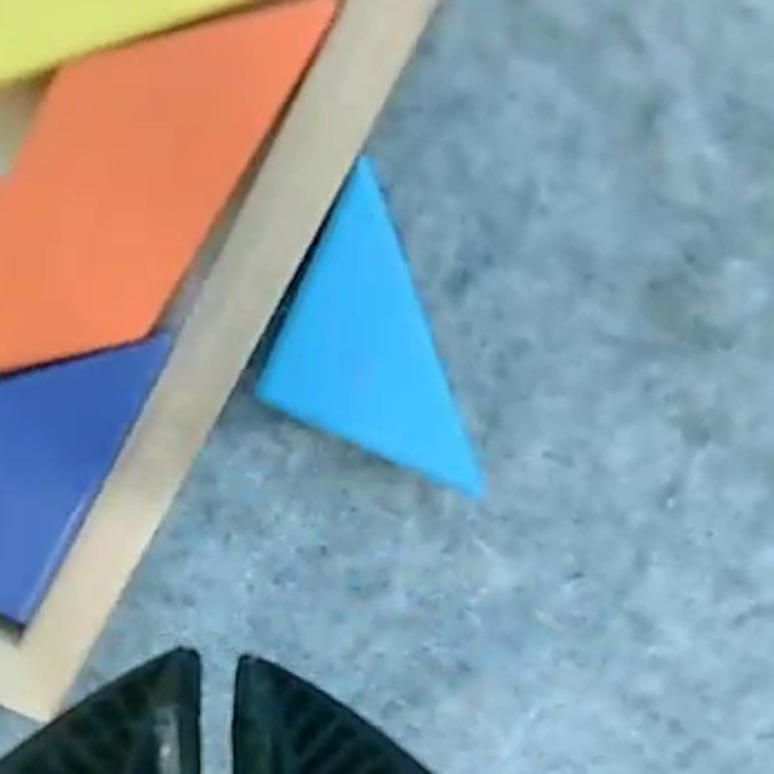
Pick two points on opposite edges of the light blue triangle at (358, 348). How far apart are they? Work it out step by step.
Actual size ~ 2.5 cm
Edge pixels: (256, 386), (427, 324)
Size in pixels = sqrt((427 - 256)**2 + (386 - 324)**2) = 182 px
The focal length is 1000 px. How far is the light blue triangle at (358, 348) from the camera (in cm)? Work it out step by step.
Distance from the camera = focal length * actual size / size in pixels = 1000 * 2.5 / 182 = 13.7 cm
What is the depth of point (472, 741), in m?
0.162
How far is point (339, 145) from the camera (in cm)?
12.7
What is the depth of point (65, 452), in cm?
13.9
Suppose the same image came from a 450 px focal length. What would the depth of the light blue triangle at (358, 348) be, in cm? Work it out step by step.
Distance from the camera = focal length * actual size / size in pixels = 450 * 2.5 / 182 = 6.2 cm
